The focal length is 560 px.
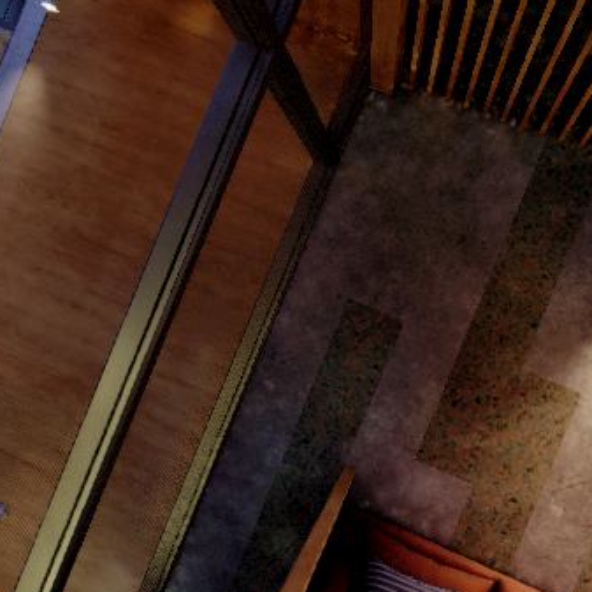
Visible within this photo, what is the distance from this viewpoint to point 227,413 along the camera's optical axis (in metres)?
4.77

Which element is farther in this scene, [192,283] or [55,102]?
[55,102]

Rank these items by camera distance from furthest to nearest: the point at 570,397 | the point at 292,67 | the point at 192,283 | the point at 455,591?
the point at 192,283
the point at 570,397
the point at 455,591
the point at 292,67

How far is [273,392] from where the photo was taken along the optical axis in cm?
472

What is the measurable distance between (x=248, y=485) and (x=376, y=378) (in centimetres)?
140

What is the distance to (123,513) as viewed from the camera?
4.96m

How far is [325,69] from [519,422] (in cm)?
331

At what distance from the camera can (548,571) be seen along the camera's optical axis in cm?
417

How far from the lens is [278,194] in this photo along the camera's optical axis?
4804 mm

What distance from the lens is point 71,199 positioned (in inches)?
205

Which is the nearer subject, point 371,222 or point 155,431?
point 371,222

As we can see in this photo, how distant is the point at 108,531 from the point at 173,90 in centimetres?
384

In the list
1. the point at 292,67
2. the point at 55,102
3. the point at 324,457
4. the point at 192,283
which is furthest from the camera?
the point at 55,102

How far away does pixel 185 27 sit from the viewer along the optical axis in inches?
199

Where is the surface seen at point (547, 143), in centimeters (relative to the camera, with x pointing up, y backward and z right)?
(123, -433, 203)

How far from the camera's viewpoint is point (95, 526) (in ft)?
16.4

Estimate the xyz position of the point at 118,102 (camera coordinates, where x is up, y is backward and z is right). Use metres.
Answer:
(1.69, -5.16, -1.52)

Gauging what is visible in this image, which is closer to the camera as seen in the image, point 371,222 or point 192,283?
point 371,222

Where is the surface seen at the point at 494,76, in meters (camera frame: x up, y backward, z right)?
(1.62, -4.04, 1.48)

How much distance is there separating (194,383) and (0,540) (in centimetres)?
223

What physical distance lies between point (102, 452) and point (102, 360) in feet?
7.92

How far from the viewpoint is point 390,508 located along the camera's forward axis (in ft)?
14.6

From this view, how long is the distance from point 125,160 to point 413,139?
2505mm
